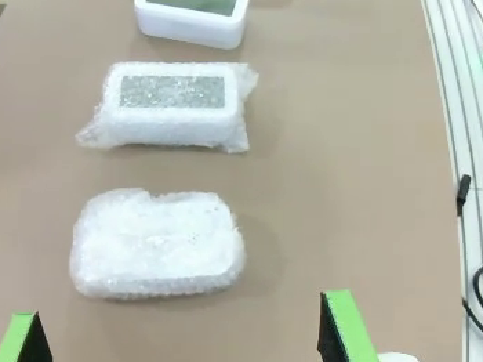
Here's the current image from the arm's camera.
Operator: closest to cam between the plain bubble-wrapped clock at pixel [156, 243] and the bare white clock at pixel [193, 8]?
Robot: Looks like the plain bubble-wrapped clock.
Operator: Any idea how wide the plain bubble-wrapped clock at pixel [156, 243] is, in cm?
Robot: I'd say 9.0 cm.
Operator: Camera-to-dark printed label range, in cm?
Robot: It's about 51.6 cm away.
